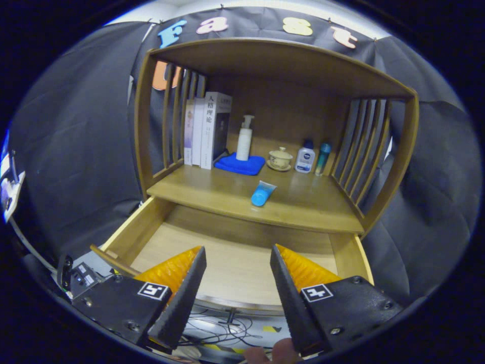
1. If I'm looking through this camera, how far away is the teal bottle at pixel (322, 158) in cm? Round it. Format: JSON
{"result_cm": 53}
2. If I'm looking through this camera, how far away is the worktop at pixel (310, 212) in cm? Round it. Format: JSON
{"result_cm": 33}
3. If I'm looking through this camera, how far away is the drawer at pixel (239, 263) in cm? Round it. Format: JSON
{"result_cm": 32}
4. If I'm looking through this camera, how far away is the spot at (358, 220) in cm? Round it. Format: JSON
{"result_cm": 31}
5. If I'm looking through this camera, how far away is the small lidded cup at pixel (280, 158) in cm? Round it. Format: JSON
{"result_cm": 51}
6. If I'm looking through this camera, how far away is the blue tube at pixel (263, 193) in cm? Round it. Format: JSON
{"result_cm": 33}
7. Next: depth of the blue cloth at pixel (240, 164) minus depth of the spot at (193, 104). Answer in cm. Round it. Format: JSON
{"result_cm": 10}
